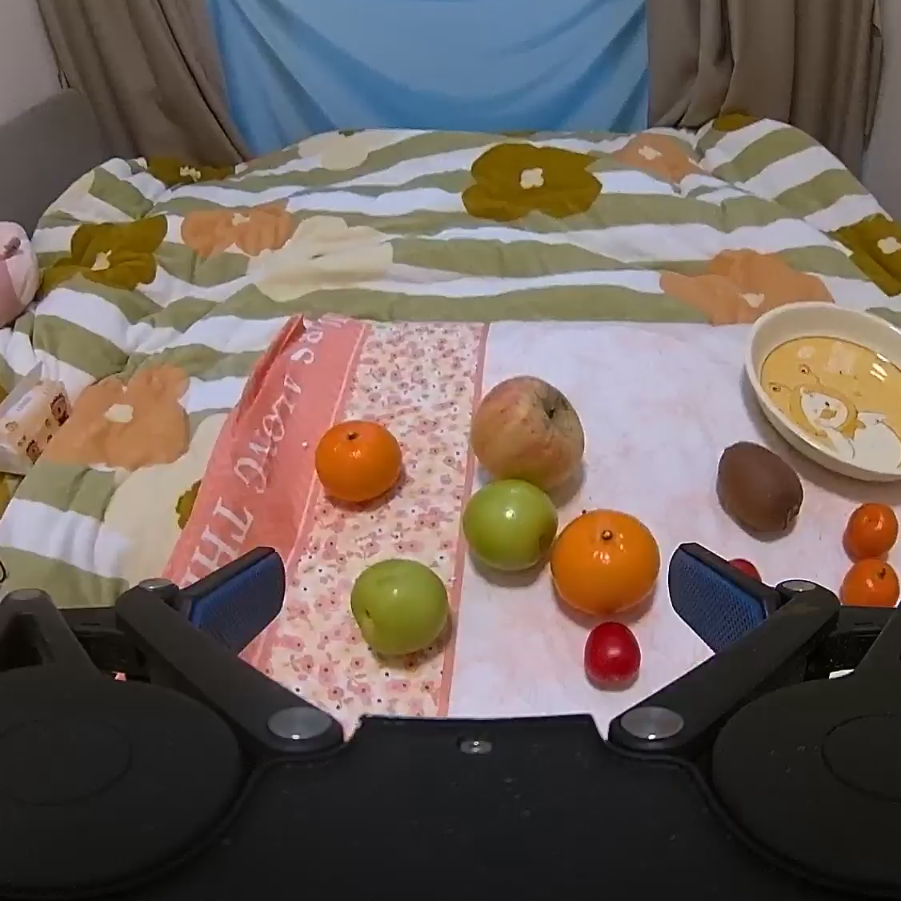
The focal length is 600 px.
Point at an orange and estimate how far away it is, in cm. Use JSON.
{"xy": [604, 562], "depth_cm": 30.9}
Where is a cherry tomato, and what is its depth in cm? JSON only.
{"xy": [613, 657], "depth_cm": 29.0}
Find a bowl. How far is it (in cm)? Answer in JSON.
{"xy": [857, 397], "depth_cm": 42.6}
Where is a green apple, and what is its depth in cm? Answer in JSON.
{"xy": [399, 606], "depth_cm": 30.3}
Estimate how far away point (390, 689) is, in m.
0.310
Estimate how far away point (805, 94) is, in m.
1.210
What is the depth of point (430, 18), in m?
1.301
